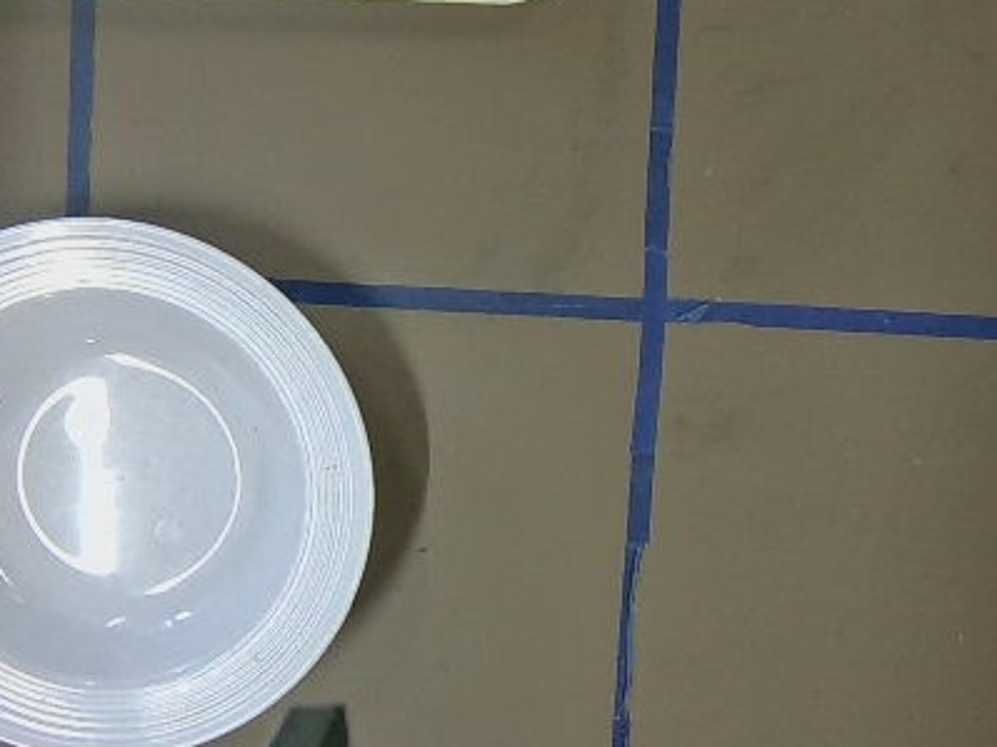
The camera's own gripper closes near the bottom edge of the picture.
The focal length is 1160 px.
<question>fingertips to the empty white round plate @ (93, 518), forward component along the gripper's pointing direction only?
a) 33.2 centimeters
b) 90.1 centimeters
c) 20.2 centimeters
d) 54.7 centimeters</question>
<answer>a</answer>
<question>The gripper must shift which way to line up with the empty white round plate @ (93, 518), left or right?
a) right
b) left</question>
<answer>b</answer>
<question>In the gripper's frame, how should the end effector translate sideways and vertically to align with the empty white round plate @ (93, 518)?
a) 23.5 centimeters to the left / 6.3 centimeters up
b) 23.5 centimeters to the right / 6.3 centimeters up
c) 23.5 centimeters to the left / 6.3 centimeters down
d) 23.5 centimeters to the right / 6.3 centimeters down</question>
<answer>c</answer>
